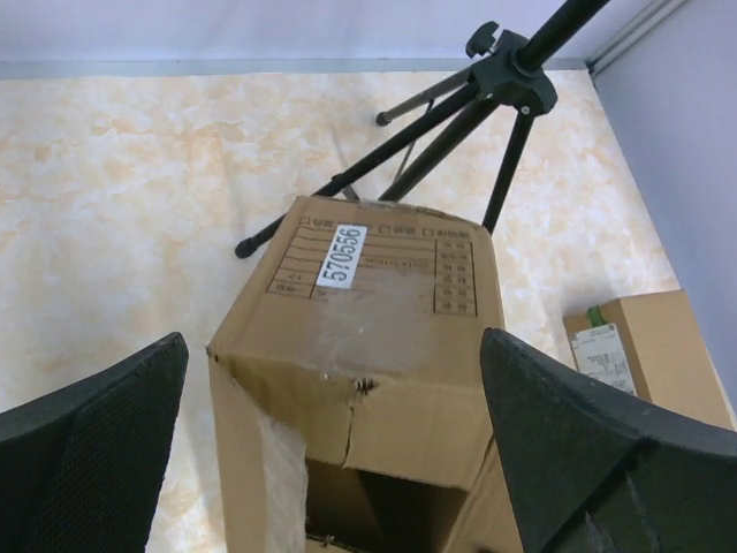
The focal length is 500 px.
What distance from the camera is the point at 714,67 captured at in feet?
2.504

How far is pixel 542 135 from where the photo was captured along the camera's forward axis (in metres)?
0.787

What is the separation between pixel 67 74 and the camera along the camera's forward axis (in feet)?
1.719

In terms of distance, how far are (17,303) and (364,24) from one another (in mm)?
516

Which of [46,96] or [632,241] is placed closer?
[46,96]

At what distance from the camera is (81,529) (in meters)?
0.082

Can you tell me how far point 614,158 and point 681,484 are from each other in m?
0.880

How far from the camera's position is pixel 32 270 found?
1.495 ft

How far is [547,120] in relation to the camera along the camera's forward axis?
80.2 centimetres

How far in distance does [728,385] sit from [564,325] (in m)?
0.347

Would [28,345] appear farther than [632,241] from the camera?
No

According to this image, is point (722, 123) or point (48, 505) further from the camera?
point (722, 123)

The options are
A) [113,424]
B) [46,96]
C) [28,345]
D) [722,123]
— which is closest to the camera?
[113,424]

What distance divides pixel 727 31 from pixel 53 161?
906mm

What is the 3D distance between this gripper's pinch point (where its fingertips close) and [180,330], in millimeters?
392

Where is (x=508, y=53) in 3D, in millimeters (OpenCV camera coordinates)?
(96, -154, 349)

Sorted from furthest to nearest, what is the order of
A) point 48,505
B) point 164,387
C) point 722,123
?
point 722,123, point 164,387, point 48,505

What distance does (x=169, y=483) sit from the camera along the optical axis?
45.2 centimetres

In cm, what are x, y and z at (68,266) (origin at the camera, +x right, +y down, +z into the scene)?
(-29.6, -1.0, 47.0)

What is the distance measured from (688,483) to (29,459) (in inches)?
3.50

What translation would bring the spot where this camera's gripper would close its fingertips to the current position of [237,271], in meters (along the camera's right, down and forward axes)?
(-0.133, -0.025, 0.386)

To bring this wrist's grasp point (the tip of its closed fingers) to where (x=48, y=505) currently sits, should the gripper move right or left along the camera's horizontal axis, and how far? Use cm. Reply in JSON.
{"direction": "left", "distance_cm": 3.9}

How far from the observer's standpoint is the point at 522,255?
698 millimetres

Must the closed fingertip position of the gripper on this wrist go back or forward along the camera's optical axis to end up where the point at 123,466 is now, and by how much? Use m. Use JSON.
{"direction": "back", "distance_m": 0.050}

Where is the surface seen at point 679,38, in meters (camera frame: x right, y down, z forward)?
(0.481, -0.368, 0.794)

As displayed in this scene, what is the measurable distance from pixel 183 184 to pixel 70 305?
6.81 inches

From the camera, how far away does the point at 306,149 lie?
61.5 centimetres
